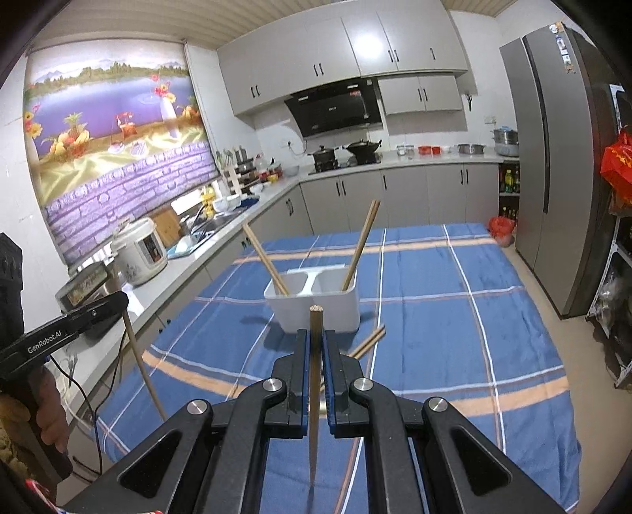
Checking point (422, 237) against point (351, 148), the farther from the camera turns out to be point (351, 148).
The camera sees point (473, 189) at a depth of 1.80 meters.
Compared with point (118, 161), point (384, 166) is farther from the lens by 0.96 meters.
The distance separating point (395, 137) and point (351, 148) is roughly 0.57 meters.
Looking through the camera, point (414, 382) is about 0.29 meters away.
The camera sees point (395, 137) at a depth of 2.22 meters.
